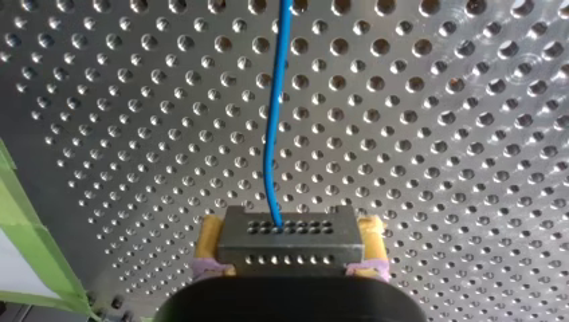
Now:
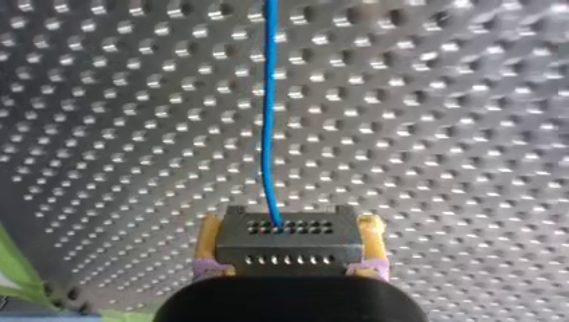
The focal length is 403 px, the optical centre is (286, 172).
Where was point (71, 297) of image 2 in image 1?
[115, 305]
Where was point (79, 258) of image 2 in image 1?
[127, 263]
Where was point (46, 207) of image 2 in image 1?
[98, 211]
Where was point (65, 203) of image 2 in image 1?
[119, 206]
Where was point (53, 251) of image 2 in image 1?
[99, 257]
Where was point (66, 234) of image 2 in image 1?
[116, 238]
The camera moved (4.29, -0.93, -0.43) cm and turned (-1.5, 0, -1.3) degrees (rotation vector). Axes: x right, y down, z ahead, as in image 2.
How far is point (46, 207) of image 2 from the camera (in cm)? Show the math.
In image 1: (98, 211)
Lens distortion: small
Corrected for the turn = (98, 211) rotated by (1.5, 0, 1.3) degrees = (98, 196)
Disparity in x = 98 − 46 = 52 px
Pixels from centre = 98 − 286 = -188 px
Depth = (focal length × move right − pixels from centre × move ahead) ÷ disparity = (403 × 4.29 − (-188) × (-0.43)) ÷ 52 = (1728.87 − 80.84) ÷ 52 = 1648.03 ÷ 52 = 31.7 cm
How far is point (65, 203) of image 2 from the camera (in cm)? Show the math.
In image 1: (119, 206)
Lens distortion: small
Corrected for the turn = (119, 206) rotated by (1.5, 0, 1.3) degrees = (119, 192)
Disparity in x = 119 − 65 = 54 px
Pixels from centre = 119 − 286 = -167 px
Depth = (focal length × move right − pixels from centre × move ahead) ÷ disparity = (403 × 4.29 − (-167) × (-0.43)) ÷ 54 = (1728.87 − 71.81) ÷ 54 = 1657.06 ÷ 54 = 30.7 cm
